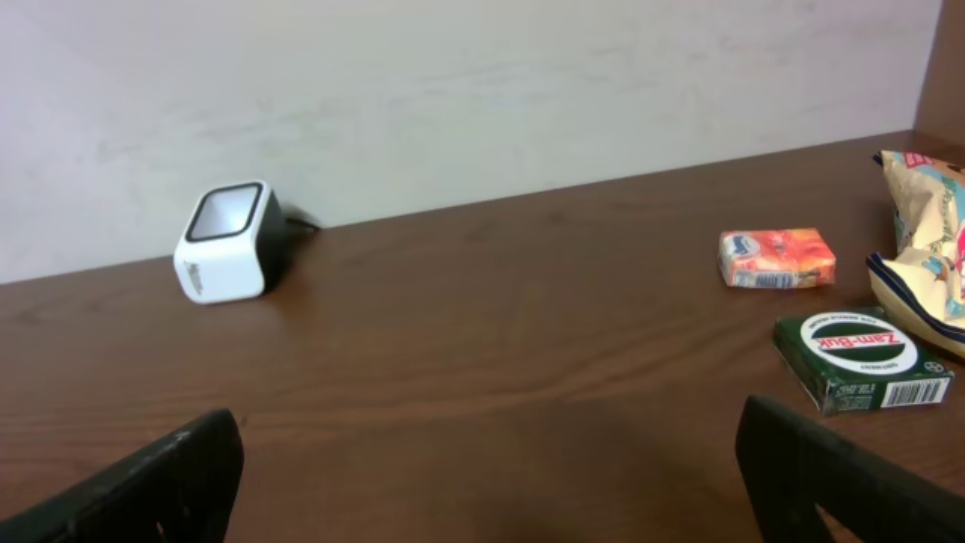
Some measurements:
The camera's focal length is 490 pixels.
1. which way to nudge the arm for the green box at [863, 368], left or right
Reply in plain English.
Right.
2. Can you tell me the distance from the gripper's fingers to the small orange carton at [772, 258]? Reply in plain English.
Close to 0.377 m.
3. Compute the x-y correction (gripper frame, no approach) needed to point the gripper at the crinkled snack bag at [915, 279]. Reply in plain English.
To center the crinkled snack bag at [915, 279] on the tool axis, the gripper moves 0.264 m to the right and 0.056 m down.
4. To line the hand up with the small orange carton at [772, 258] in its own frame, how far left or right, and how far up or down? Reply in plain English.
The gripper should go 0.232 m to the right and 0.081 m down.
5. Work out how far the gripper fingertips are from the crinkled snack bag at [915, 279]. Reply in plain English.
About 0.332 m straight-line.
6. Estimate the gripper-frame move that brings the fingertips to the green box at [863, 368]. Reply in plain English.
The fingertips will meet the green box at [863, 368] after a gripper-frame move of 0.222 m to the right, 0.098 m down and 0.161 m forward.
